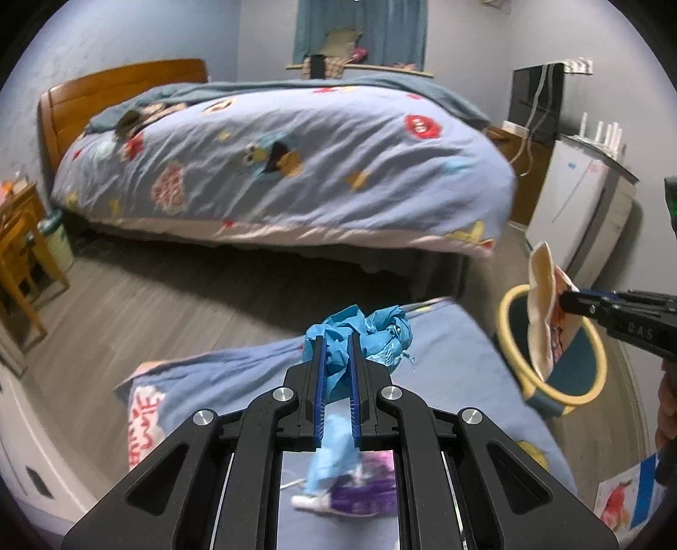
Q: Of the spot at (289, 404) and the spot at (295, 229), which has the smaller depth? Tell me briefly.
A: I'd say the spot at (289, 404).
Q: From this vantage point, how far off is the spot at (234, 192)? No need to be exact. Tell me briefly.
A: 22 inches, roughly.
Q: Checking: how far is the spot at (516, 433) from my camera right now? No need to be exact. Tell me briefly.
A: The camera is 9 inches from the spot at (516, 433).
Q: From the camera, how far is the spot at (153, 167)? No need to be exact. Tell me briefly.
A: Roughly 23 inches from the viewpoint.
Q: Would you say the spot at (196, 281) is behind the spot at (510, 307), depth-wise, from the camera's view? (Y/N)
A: Y
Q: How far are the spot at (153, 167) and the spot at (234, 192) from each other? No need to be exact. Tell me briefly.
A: Roughly 13 inches.
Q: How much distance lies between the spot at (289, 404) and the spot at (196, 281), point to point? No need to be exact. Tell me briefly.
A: Around 32 inches.
